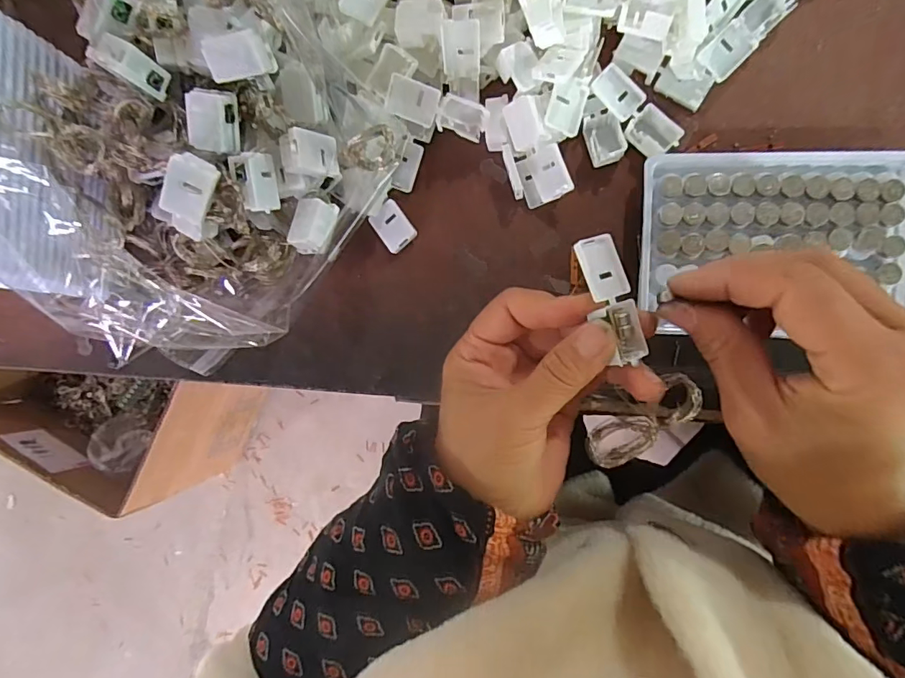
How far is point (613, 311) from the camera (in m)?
0.209
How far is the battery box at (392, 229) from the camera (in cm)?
29.2
